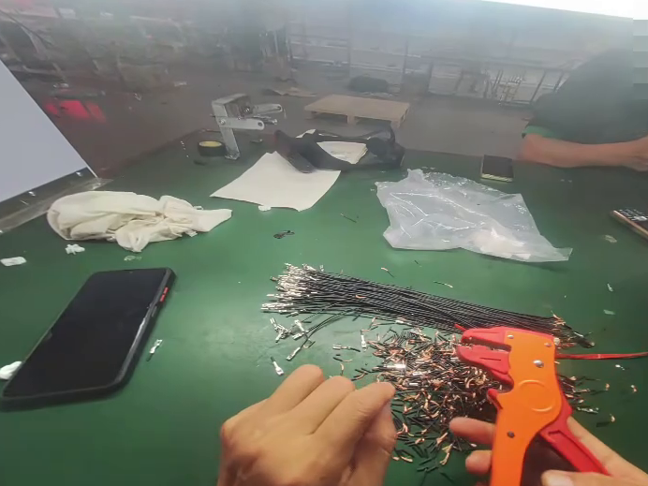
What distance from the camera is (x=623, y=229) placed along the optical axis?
442 millimetres

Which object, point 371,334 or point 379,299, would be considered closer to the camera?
point 371,334

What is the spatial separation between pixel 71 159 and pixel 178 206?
254mm

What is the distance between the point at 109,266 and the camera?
406 millimetres

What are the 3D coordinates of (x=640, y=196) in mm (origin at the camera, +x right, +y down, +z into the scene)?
(712, -148, 553)

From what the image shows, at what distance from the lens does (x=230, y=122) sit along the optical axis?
0.682m

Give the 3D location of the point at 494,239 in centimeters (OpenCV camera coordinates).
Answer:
(23.3, -0.8, 37.1)

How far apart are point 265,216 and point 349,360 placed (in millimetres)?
331

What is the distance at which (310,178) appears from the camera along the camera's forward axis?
2.051 ft

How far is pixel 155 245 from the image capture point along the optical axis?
0.453 metres

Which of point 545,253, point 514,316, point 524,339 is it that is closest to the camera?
point 524,339

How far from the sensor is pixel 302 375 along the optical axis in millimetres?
159

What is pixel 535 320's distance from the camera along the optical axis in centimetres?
27.3

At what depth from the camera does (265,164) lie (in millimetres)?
698

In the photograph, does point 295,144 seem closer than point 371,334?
No

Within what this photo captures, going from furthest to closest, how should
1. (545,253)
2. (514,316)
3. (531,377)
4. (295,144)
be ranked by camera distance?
(295,144), (545,253), (514,316), (531,377)

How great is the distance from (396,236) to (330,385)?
11.71 inches

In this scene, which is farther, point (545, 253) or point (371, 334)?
point (545, 253)

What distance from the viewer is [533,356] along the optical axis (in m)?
0.173

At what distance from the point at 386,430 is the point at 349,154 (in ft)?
2.348

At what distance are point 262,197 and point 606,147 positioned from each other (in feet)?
2.585

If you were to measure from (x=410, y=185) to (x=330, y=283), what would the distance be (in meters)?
0.260

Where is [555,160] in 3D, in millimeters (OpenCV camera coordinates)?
(589, -286, 683)
